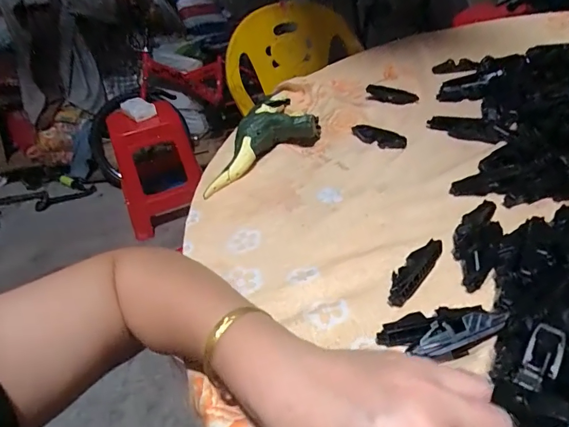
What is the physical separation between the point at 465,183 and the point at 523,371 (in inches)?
9.11

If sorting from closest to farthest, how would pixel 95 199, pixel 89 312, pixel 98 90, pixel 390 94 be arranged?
pixel 89 312 → pixel 390 94 → pixel 98 90 → pixel 95 199

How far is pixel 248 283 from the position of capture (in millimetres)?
382

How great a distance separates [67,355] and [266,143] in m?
0.38

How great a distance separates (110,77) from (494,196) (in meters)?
1.74

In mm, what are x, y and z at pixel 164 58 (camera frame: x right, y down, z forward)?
(-569, -734, 1932)

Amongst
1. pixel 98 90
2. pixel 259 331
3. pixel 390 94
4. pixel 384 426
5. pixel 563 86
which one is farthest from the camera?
pixel 98 90

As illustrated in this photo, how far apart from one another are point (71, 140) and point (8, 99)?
0.26 meters

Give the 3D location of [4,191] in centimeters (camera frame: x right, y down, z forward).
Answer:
(-122.0, -9.5, 178.0)

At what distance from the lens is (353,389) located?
0.20 m

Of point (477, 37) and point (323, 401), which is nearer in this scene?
point (323, 401)

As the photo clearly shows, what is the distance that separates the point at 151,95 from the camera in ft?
5.96

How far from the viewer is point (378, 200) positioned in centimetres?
46.1

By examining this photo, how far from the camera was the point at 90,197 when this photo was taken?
188.9 centimetres

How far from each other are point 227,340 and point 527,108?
1.637 ft

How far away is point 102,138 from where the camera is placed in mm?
1777

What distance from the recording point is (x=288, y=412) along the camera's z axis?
0.20 meters

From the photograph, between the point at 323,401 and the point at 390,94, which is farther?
the point at 390,94

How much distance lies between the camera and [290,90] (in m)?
0.76

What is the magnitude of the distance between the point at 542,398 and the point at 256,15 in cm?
176.7

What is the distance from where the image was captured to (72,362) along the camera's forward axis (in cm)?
26.7

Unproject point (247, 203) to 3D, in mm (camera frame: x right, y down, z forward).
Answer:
(-44, -12, 486)

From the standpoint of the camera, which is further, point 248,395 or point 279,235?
point 279,235
